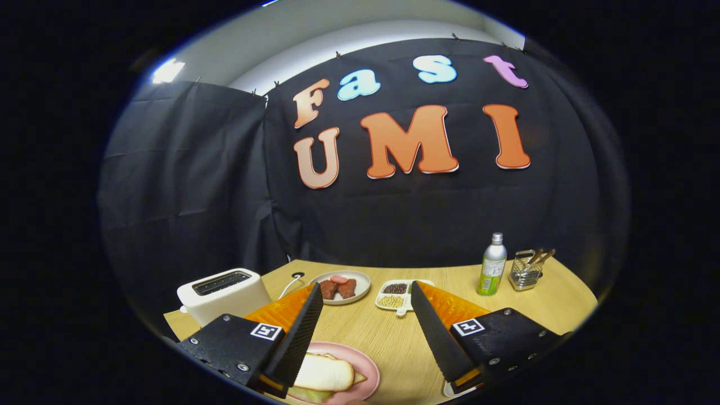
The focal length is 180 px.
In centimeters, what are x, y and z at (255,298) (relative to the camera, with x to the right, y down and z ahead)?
(-23.2, 21.5, 29.8)

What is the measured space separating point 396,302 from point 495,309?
0.261 meters

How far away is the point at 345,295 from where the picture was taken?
472 millimetres

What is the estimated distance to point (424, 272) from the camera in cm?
58.2

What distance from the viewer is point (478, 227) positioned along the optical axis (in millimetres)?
616

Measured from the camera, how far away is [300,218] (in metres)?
1.069

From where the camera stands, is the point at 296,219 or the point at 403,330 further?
the point at 296,219

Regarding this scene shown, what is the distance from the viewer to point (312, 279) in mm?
615

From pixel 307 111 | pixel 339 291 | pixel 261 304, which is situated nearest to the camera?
pixel 261 304

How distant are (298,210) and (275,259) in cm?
40.6

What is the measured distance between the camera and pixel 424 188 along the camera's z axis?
2.277 ft

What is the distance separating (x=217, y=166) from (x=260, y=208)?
429mm

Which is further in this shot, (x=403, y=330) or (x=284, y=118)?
(x=284, y=118)

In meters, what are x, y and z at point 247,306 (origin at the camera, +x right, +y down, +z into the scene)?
(-0.242, 0.229, 0.271)

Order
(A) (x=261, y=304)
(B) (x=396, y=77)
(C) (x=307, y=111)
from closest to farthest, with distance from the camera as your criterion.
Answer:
(A) (x=261, y=304)
(B) (x=396, y=77)
(C) (x=307, y=111)

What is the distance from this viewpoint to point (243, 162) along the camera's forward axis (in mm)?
969

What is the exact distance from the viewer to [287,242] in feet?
3.586

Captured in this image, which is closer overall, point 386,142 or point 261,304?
point 261,304

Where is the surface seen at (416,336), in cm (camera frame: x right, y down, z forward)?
(10.6, 30.0, 28.3)

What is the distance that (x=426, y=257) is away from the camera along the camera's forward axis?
28.65 inches

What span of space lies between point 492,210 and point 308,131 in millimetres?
1018

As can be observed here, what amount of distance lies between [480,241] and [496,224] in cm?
10.1

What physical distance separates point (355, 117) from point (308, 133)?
0.315m
